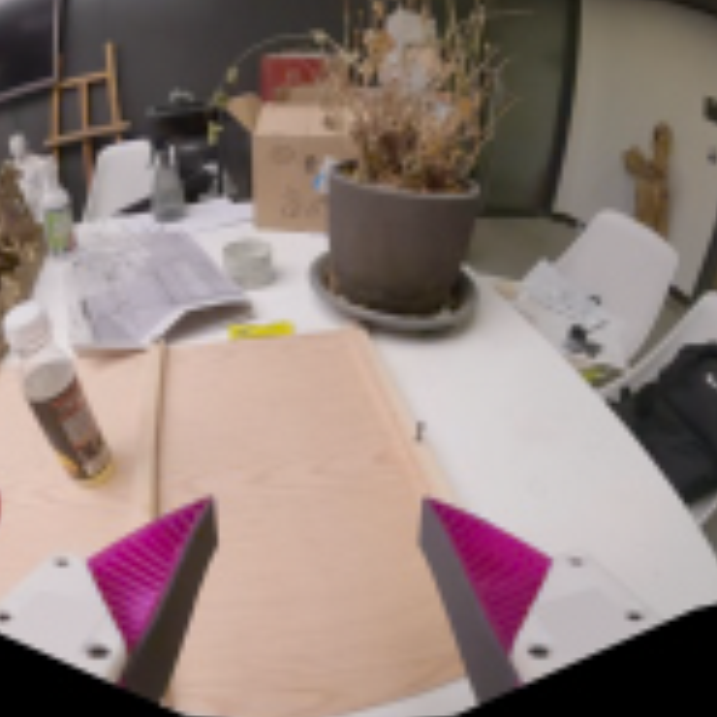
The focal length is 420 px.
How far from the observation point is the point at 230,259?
2.135 feet

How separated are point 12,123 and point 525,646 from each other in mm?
2818

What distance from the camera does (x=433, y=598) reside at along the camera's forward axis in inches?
12.06

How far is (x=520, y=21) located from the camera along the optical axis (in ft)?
8.029

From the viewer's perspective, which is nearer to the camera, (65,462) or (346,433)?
(65,462)

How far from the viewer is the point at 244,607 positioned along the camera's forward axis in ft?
0.932

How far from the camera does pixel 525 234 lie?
332.0cm

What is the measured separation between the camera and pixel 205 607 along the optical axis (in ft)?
0.910

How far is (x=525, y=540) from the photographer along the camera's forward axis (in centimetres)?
35.8

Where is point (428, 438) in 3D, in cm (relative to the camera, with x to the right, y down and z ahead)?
(7.8, 8.8, 45.6)

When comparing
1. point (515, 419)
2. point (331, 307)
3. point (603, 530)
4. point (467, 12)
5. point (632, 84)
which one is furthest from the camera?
point (632, 84)

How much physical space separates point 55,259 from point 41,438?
0.526 metres

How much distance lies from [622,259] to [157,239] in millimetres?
1358

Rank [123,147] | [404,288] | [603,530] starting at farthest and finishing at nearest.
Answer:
[123,147]
[404,288]
[603,530]

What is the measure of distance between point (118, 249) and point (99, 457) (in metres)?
0.558

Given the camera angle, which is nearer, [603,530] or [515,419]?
[603,530]

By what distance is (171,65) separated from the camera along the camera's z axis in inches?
68.27

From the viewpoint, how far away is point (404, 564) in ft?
1.087

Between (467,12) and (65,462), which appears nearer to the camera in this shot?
(65,462)

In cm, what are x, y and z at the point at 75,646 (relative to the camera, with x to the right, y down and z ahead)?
(-5.5, 6.0, 5.5)

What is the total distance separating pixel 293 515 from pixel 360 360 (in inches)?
9.27

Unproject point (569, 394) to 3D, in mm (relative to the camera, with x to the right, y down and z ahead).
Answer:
(295, 52, 537)

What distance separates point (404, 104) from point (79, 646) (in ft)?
2.115
